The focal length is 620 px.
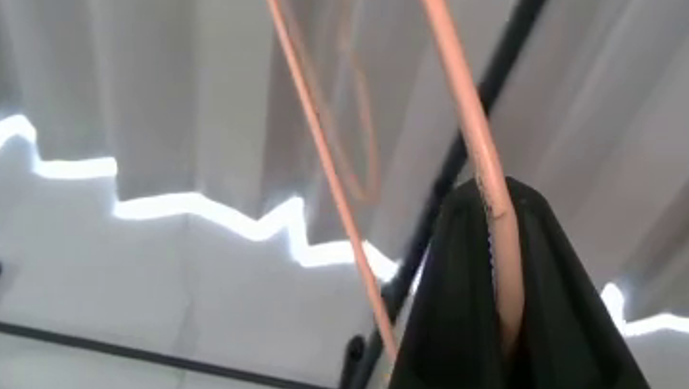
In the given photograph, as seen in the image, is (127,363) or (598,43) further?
(127,363)

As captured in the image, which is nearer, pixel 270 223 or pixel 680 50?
pixel 680 50

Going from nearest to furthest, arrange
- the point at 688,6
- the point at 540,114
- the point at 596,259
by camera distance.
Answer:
1. the point at 688,6
2. the point at 540,114
3. the point at 596,259

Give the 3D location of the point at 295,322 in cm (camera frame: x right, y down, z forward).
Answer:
(-9.8, 26.6, 130.9)

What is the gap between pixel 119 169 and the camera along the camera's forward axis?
136.4 centimetres

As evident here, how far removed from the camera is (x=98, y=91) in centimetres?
128.9

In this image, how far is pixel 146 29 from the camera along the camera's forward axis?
3.746 ft

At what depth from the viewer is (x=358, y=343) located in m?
1.271

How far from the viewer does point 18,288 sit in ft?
4.137

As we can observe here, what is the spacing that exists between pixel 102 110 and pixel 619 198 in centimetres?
104.0

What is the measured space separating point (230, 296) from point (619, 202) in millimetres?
815

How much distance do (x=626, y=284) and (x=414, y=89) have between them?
2.422 feet

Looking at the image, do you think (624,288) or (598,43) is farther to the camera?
(624,288)

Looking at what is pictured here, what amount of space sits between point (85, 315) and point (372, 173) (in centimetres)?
60.8

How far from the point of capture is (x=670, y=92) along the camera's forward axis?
97.4 centimetres

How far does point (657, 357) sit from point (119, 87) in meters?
1.325

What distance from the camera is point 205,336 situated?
1.264 m

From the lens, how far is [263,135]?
1.246m

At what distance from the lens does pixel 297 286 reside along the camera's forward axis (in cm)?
136.0

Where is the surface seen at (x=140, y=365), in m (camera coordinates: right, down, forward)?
(-0.374, 0.318, 1.209)

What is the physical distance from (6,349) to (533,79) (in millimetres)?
1044

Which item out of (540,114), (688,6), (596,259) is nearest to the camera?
(688,6)

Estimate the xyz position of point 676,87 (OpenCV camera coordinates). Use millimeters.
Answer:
(548, -180, 963)
